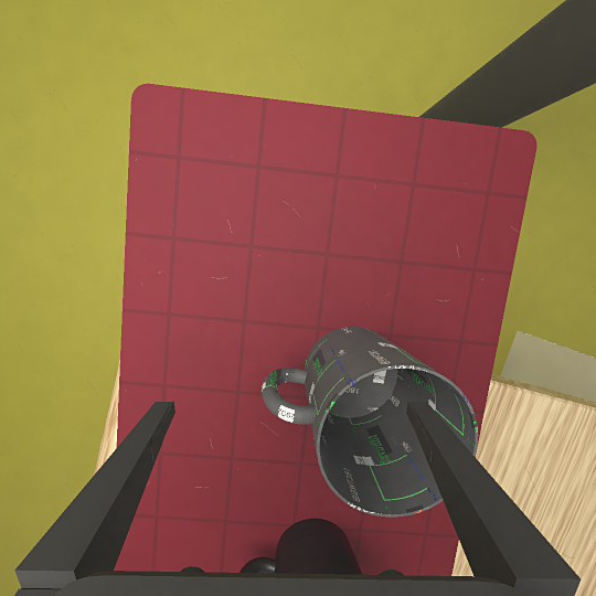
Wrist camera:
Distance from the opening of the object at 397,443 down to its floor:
4 inches
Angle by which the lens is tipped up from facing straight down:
10 degrees
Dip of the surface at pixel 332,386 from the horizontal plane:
88 degrees
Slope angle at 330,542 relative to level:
84 degrees
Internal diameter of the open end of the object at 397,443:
3 inches
